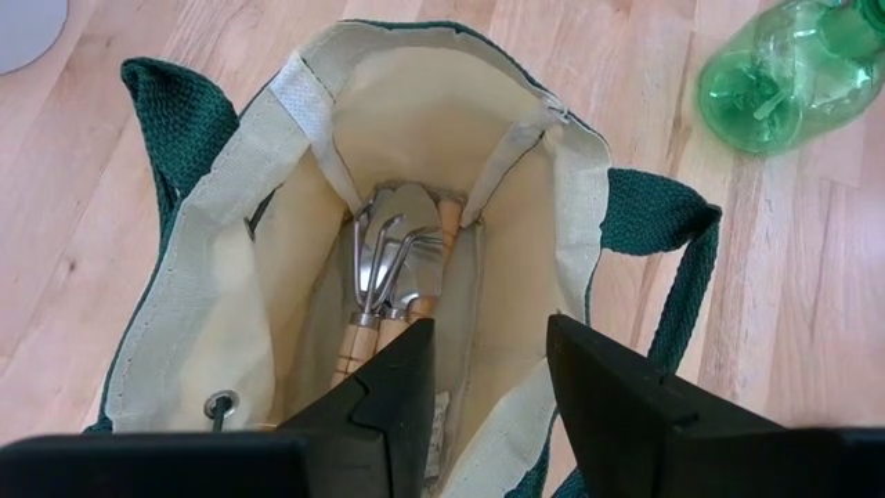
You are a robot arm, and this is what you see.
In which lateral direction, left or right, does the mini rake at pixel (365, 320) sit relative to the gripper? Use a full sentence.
Relative to the gripper, the mini rake at pixel (365, 320) is on the left.
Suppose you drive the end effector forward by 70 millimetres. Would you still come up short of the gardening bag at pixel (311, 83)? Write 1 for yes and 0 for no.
0
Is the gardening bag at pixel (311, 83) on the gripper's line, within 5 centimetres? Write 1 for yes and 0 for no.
0
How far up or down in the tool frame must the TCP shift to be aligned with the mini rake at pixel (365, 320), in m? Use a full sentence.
For the arm to point straight at the mini rake at pixel (365, 320), its up/down shift in the tool frame is 0.053 metres down.
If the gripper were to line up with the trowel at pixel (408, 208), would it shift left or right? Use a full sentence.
The side of the gripper that the trowel at pixel (408, 208) is on is the left.
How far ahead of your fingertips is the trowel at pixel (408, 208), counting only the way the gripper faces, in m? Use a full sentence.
The trowel at pixel (408, 208) lies ahead of the gripper tips, along the gripper axis, by 0.145 metres.
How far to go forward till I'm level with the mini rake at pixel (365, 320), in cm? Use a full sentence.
The approach-axis offset between the TCP and the mini rake at pixel (365, 320) is 10.3 centimetres.
